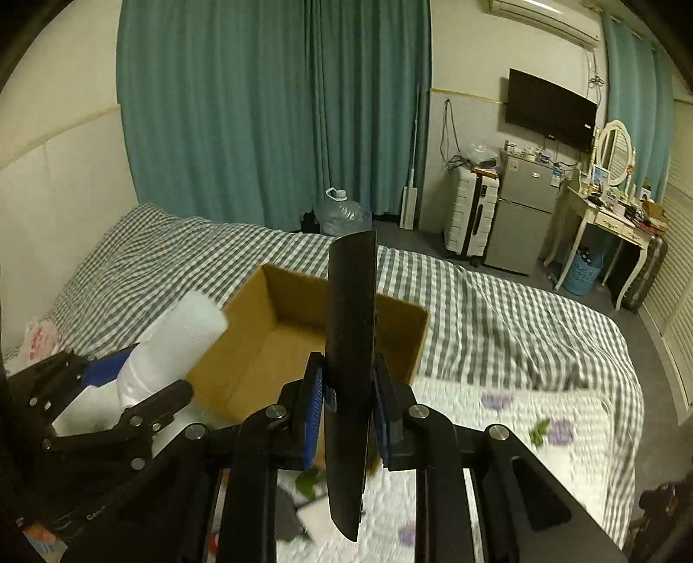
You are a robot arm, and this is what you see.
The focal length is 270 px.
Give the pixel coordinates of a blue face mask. Can't see any blue face mask.
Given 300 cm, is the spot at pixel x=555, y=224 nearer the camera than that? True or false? True.
